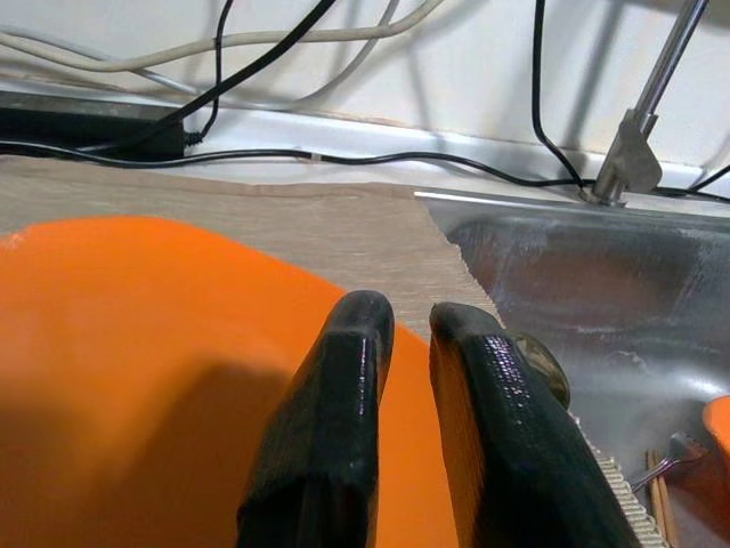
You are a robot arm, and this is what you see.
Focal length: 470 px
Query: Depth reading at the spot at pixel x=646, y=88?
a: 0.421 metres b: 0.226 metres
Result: a
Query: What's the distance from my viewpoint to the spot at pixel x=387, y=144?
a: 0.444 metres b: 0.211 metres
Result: a
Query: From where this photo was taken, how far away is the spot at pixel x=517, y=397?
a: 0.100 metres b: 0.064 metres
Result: b
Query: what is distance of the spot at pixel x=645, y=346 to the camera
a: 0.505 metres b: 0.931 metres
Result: a
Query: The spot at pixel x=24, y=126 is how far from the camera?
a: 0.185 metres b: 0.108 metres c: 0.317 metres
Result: c
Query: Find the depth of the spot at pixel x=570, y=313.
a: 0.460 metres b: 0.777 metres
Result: a
